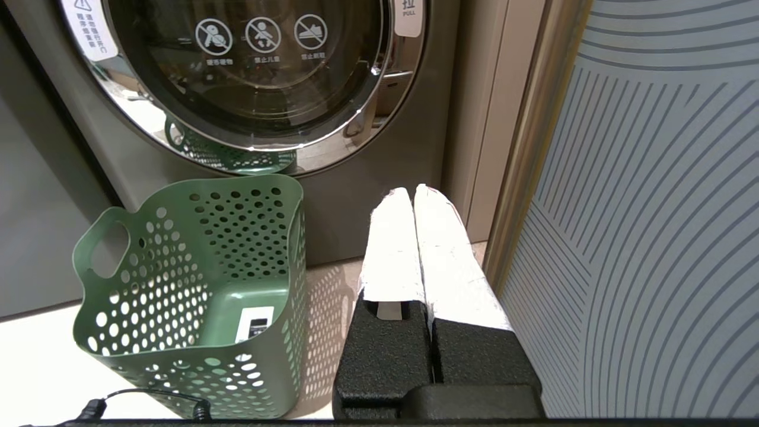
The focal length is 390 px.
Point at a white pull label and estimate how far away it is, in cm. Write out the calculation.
Location: (80, 24)
Edges: (72, 33), (106, 22)
Size in the image = √((106 - 72)² + (33 - 22)²) = 36 px
Physical size ≈ 5.1 cm
Distance = focal length × physical size / size in the image = 390 × 5.1 / 36 = 55.2 cm
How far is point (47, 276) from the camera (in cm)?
80.6
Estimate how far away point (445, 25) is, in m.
0.661
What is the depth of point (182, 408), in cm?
58.1
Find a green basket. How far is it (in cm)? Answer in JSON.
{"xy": [211, 264], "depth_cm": 83.9}
